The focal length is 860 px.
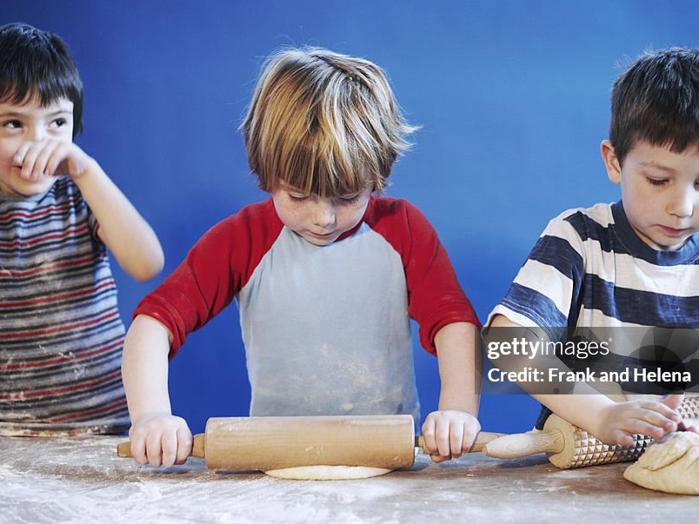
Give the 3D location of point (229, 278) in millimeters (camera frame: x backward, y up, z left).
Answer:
(-1240, -24, 171)

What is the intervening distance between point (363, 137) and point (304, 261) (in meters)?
0.22

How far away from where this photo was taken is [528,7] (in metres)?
1.97

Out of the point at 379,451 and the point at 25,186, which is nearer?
the point at 379,451

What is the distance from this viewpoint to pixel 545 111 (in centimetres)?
199

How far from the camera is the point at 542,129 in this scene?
2001 mm

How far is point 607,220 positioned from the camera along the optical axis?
46.8 inches

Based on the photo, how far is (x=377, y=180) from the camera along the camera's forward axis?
3.83 feet

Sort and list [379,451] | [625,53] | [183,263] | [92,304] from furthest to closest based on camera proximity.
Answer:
[625,53], [92,304], [183,263], [379,451]

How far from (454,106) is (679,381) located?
40.5 inches

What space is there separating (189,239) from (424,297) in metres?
1.07

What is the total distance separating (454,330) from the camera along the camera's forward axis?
117 cm

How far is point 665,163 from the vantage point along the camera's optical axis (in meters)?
1.09

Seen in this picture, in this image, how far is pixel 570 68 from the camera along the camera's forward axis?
77.7 inches

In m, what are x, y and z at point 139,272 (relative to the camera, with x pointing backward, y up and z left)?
(-1.40, -0.02, 0.33)

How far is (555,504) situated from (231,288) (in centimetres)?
57

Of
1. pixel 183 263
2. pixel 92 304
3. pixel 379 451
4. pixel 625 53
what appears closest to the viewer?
pixel 379 451

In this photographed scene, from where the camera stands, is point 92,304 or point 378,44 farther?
point 378,44

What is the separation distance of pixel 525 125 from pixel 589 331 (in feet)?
3.12

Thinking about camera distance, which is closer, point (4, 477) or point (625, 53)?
point (4, 477)

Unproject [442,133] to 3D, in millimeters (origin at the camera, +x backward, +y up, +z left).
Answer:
(-2035, 304, -221)

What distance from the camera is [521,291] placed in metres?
1.10

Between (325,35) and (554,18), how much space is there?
0.53m
